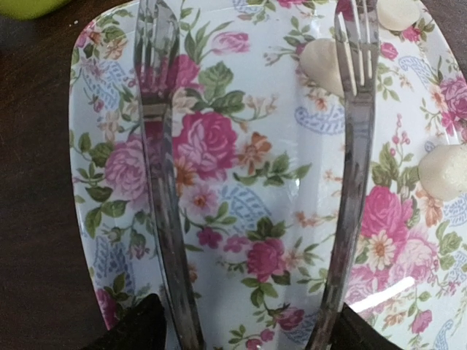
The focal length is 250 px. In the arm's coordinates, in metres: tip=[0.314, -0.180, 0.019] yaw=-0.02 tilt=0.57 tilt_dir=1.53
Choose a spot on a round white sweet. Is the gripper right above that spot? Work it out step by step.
Round white sweet: at (443, 167)
Spot straight below the gripper: (242, 307)
Offset right in the image ≈ 0.097 m
Offset up in the image ≈ 0.060 m
Image right, in the arm's axes = (cos(yaw), sin(yaw)) = (cos(-0.02), sin(-0.02)) = (1.000, -0.020)
Image up, in the arm's axes = (-sin(yaw), cos(yaw)) = (0.020, 1.000)
Move = offset right × image right + offset up × image up = 0.097 × (1.000, -0.020) + 0.060 × (0.020, 1.000) = (0.098, 0.058) m
New position = tip + move = (0.314, -0.180) + (0.098, 0.058) = (0.412, -0.122) m
Distance to move = √(0.098² + 0.058²) = 0.114 m
Lined up (within 0.02 m)? 0.114 ≥ 0.02, so no
